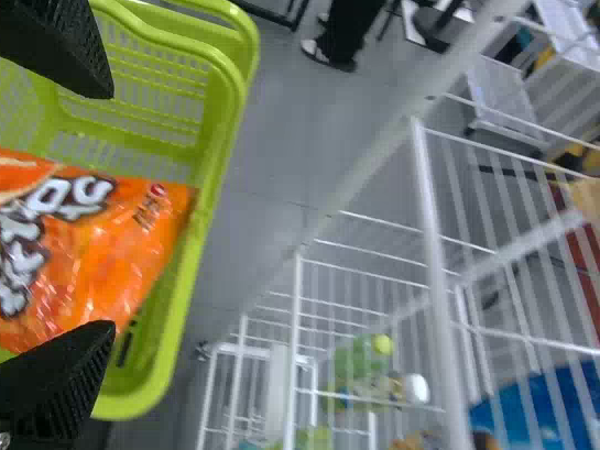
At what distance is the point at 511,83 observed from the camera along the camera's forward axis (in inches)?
87.77

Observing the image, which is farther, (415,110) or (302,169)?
(302,169)

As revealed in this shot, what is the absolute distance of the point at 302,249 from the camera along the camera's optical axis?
1.867ft

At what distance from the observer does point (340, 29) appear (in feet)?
5.770

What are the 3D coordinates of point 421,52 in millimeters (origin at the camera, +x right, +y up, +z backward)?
(636, 913, -2259)

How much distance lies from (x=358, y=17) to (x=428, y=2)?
3.315 feet

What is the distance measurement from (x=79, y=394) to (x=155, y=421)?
1040 millimetres

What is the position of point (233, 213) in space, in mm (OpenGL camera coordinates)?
(-211, 36, -1381)

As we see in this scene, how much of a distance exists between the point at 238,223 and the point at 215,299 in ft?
0.852

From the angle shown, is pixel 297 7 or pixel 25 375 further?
pixel 297 7

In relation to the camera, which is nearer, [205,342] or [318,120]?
[205,342]

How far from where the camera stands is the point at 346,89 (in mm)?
1869

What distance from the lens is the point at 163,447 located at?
1016mm

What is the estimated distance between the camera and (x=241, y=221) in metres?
1.380

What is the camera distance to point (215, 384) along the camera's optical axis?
1112 millimetres

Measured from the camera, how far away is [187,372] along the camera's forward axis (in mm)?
1110

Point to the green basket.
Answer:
(219,156)

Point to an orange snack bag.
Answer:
(68,244)

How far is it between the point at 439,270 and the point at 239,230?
1.114m
